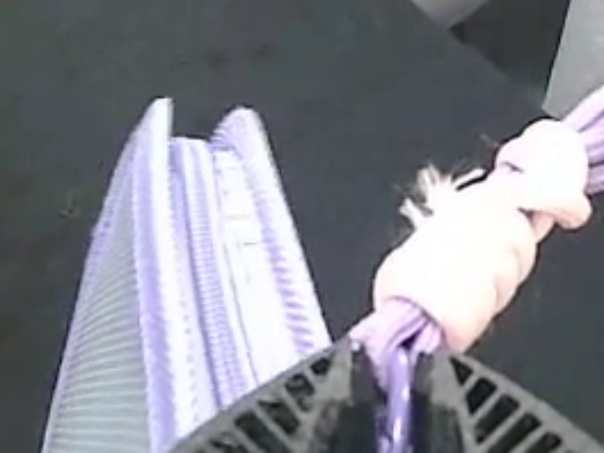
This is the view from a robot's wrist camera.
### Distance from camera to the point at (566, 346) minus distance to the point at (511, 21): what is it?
-0.215 m

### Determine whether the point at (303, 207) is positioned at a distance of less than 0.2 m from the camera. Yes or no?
no

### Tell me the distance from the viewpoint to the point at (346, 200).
0.420 m

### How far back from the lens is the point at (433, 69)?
0.463 m

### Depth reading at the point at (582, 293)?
0.419 m

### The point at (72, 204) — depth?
0.404 m

